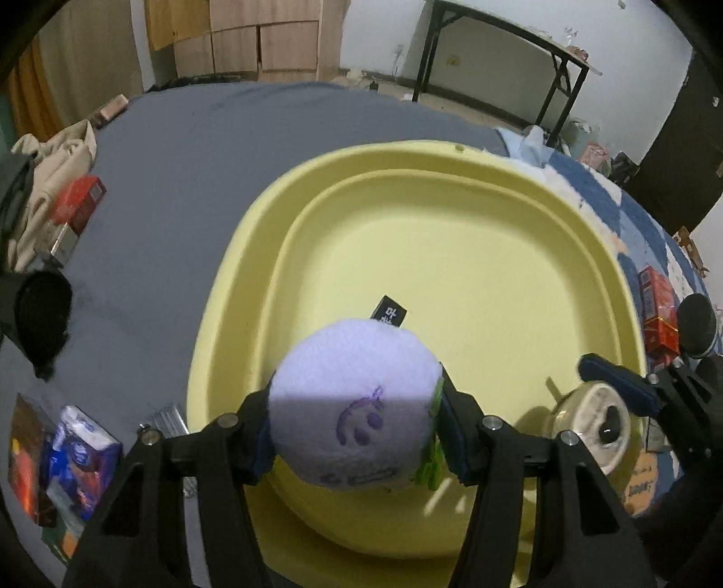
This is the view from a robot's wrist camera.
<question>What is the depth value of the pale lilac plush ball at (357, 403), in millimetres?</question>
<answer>81 millimetres.</answer>
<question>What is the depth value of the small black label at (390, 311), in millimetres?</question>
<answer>141 millimetres.</answer>
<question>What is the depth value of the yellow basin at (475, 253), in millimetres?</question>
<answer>160 millimetres.</answer>
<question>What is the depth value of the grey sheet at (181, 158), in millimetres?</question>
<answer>187 millimetres.</answer>
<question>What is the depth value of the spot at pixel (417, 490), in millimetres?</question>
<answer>100 millimetres.</answer>
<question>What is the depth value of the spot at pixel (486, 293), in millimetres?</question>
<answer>150 millimetres.</answer>
